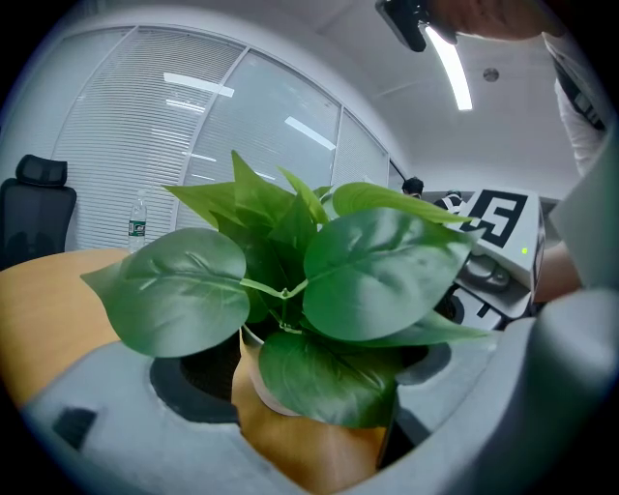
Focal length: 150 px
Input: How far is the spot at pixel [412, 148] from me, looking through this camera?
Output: It's 2458 millimeters away.
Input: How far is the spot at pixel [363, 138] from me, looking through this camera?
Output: It's 1509 millimeters away.
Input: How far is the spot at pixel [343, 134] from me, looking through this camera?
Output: It's 1301 millimeters away.
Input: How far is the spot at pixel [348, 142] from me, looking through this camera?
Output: It's 1358 millimeters away.
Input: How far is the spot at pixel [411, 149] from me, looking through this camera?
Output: It's 2475 millimeters away.
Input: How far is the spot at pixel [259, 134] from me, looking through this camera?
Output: It's 834 millimeters away.
